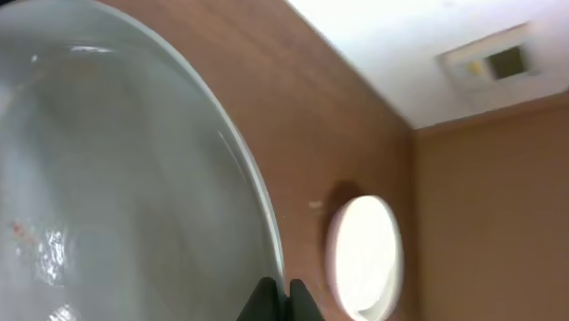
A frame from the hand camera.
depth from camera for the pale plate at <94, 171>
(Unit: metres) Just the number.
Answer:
0.133
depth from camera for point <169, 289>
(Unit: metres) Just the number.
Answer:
0.126
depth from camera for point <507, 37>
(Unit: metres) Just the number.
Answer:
0.536
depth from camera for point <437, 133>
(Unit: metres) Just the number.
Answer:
0.792
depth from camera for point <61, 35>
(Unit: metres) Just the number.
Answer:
0.121
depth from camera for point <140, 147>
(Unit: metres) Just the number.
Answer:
0.128
